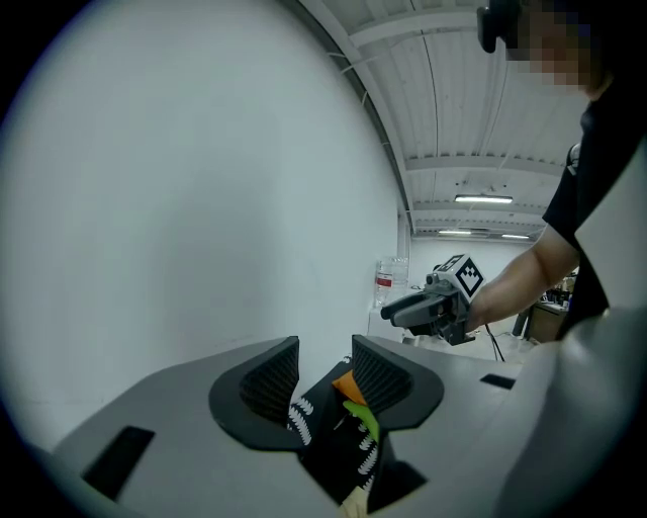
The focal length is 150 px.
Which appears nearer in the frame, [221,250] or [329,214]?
[221,250]

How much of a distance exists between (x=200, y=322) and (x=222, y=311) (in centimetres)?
5.5

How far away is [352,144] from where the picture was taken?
33.02 inches

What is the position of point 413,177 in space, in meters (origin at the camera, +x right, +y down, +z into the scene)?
(1.904, -1.796, 2.719)

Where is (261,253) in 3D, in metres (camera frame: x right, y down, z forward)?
(-0.164, -0.023, 0.384)

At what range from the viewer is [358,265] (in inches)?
37.17

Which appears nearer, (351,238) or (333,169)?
(333,169)

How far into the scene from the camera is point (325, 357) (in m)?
0.669

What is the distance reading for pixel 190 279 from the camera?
0.803ft

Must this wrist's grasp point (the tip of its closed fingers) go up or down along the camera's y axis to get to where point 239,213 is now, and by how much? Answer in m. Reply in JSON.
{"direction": "up", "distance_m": 0.168}

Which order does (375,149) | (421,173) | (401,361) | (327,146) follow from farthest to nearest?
1. (421,173)
2. (375,149)
3. (327,146)
4. (401,361)

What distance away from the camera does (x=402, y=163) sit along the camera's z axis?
2.057 m

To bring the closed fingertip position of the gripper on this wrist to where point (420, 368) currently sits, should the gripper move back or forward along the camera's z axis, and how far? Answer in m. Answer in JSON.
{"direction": "back", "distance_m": 0.059}

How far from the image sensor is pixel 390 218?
6.075 ft

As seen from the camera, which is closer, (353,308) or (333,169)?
(333,169)

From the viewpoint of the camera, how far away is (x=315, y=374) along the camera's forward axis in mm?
613

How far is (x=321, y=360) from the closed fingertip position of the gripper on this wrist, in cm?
67.9

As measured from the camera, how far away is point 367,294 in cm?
114.4

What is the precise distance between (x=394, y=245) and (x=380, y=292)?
3.879 ft

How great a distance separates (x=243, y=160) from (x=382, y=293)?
51.22 inches

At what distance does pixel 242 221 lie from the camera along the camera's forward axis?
333 mm

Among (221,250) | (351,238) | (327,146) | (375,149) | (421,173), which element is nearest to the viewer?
(221,250)

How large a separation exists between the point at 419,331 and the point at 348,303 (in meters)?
0.632

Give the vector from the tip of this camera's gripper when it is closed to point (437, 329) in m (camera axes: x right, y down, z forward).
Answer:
(0.189, 0.063, 0.108)

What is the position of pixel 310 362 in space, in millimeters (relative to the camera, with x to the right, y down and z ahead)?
(-55, 426, 579)

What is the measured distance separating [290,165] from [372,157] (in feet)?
3.742

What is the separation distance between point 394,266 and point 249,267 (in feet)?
3.868
